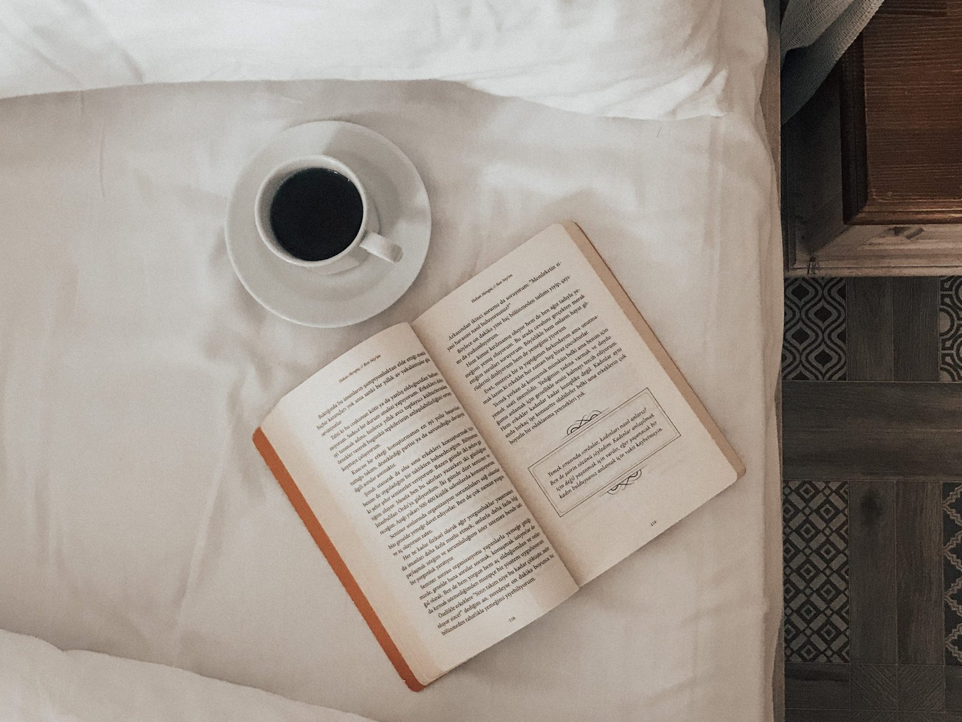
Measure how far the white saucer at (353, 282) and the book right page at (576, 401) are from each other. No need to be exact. The actual distance between the white saucer at (353, 282) and the book right page at (576, 401) is close to 17 cm.
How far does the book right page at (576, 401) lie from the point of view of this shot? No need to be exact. The camera depth at the book right page at (576, 401) is 65 cm.
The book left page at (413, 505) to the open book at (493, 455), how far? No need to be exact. In the real scene, the book left page at (413, 505) and the open book at (493, 455) are separated by 6 cm, point to point.
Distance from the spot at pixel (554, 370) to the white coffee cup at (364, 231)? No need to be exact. The real-world distance between the white coffee cup at (364, 231) and the spot at pixel (554, 370) is approximately 15 cm.
